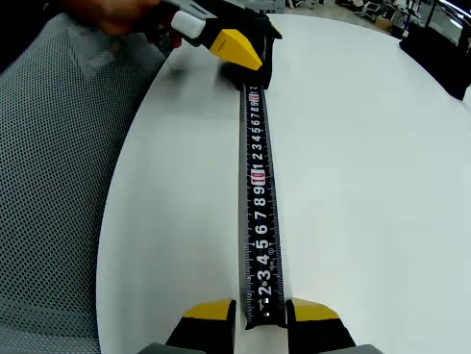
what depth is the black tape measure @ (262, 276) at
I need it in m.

0.122 meters

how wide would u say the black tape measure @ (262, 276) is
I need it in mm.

24 millimeters

